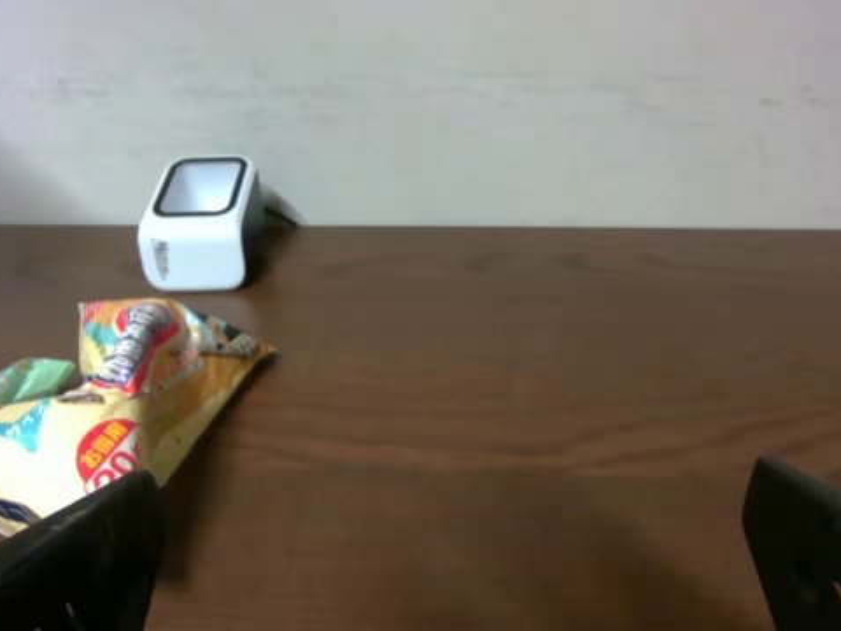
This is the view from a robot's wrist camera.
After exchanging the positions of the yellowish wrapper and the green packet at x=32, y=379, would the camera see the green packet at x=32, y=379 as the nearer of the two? Yes.
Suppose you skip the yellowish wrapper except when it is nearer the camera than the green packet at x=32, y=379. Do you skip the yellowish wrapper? No.
